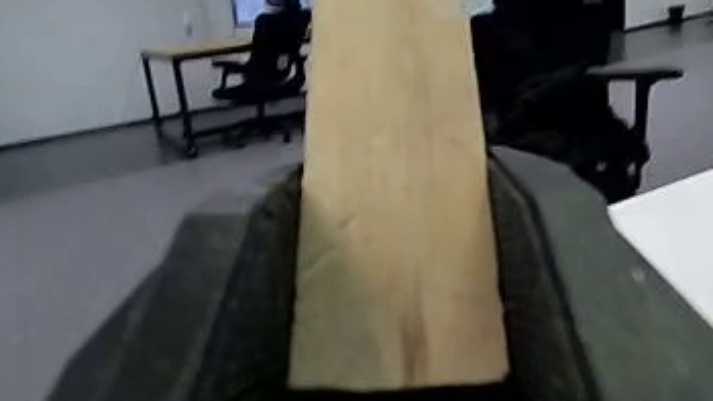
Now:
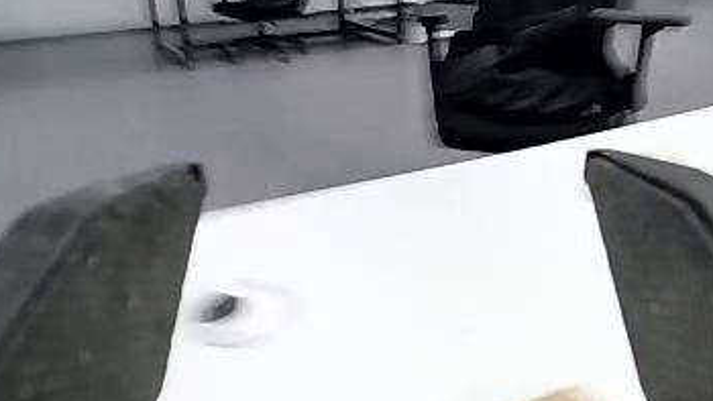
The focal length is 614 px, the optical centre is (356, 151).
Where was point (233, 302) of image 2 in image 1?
out of view
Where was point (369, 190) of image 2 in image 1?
hidden
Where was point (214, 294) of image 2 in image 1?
out of view
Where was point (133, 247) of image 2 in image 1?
on the gripper
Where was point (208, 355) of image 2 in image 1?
out of view
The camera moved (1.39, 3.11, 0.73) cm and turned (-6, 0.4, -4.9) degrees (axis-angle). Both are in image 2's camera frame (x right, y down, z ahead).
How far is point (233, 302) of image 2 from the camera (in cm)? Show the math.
In image 1: out of view, so can't triangulate
Depth by eye ≈ 36.8 cm
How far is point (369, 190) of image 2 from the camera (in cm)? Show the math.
In image 1: hidden, so can't triangulate
Depth by eye ≈ 51.0 cm
